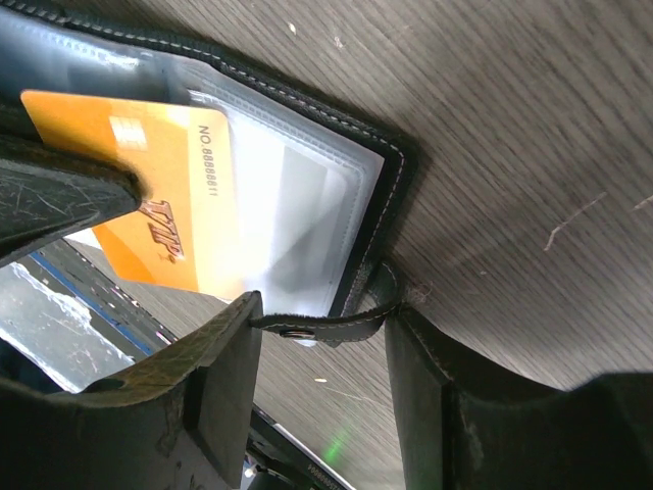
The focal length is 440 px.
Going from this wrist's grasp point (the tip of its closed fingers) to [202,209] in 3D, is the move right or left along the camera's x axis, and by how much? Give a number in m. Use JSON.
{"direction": "left", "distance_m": 0.038}

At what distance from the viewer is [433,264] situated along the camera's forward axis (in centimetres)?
12.8

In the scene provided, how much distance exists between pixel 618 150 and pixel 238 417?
0.10m

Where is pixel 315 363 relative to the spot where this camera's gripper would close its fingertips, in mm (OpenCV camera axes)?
(-4, 36, 58)

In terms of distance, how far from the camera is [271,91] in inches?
4.31

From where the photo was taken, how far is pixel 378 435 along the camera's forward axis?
0.23 m

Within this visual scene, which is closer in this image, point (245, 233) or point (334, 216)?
point (334, 216)

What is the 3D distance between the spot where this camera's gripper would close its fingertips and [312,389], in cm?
9.8

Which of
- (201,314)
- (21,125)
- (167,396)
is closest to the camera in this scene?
(167,396)

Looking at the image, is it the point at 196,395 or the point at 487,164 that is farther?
the point at 487,164

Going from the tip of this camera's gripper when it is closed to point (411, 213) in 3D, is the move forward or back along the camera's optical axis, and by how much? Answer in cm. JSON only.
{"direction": "back", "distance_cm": 3.0}

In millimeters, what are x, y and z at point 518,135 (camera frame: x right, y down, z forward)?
(40, -23, 91)

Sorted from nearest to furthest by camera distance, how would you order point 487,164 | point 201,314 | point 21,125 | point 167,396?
point 167,396, point 487,164, point 21,125, point 201,314

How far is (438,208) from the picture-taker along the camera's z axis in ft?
0.37

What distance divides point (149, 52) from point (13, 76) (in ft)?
0.17

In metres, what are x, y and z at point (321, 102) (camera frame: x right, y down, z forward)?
(-0.001, -0.035, 0.108)

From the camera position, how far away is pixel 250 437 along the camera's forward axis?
0.30 m

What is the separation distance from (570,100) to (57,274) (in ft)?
1.10

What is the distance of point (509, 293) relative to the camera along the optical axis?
0.12m

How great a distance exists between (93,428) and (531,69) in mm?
89

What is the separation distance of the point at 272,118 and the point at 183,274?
0.276 feet

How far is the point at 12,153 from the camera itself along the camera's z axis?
11.4 cm

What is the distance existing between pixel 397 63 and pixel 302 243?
0.06m

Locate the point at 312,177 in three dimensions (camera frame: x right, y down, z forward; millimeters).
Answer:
(-3, -17, 112)

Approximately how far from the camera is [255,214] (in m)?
0.13

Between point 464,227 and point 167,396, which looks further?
point 464,227

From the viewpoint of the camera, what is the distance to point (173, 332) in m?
0.28
